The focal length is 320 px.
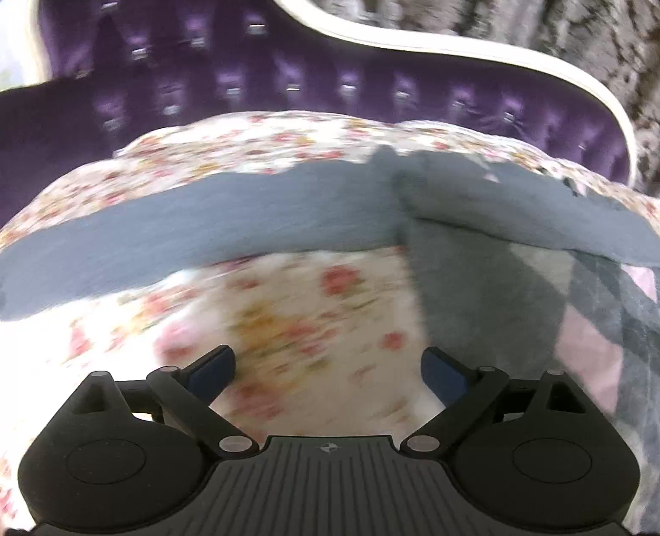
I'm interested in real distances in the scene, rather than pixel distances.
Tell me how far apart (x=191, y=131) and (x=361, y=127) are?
23.8 centimetres

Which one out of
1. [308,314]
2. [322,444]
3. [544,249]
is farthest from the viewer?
[544,249]

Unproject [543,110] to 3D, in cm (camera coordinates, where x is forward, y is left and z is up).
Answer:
(41.8, -37.8, 28.3)

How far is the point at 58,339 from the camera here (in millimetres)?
143

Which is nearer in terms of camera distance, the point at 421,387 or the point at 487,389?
the point at 487,389

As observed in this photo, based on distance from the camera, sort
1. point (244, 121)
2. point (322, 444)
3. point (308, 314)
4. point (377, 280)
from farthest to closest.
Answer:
point (244, 121) → point (377, 280) → point (308, 314) → point (322, 444)

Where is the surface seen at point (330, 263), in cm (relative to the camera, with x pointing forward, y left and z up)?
(20.3, 0.0, 0.3)

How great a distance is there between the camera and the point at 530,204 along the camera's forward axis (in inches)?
10.74

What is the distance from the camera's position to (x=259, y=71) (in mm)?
443

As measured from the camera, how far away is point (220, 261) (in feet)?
0.64

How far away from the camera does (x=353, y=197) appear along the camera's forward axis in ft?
0.83

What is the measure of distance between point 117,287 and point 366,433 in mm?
174

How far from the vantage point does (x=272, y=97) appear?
468mm

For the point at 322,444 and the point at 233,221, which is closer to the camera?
the point at 322,444

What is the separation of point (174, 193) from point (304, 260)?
13.9cm

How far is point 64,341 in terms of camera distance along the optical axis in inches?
5.59

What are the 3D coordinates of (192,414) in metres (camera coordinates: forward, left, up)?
(0.069, 0.035, -0.037)

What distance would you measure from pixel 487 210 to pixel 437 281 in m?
0.12

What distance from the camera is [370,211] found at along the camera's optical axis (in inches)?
9.48

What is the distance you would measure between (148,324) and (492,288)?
0.21m

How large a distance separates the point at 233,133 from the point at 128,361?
1.075 ft

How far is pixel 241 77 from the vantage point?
17.40 inches

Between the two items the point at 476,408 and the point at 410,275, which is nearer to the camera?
the point at 476,408
